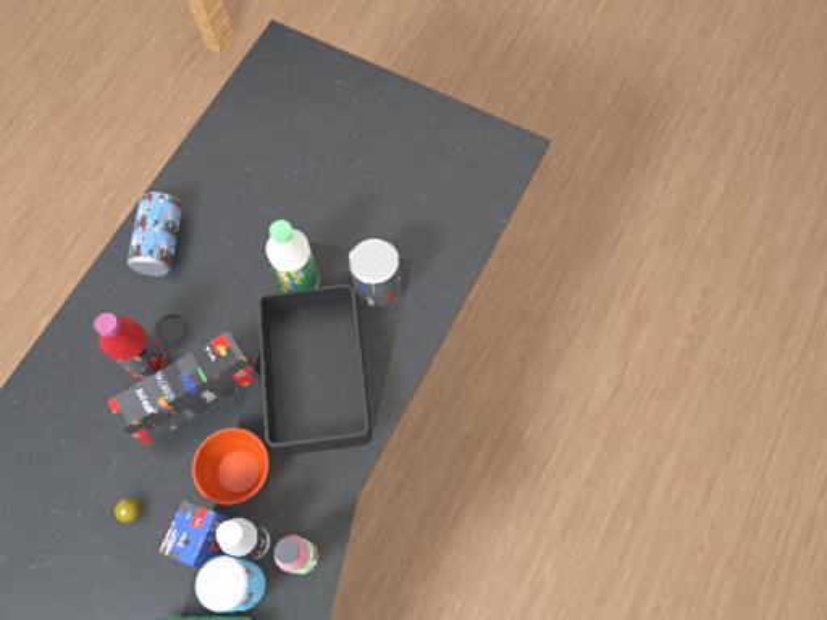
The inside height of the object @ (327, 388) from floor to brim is 6.7 centimetres.
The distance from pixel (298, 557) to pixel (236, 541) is 8.1 centimetres.
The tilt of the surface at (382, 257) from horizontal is 0 deg.
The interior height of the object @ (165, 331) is 0.7 centimetres.
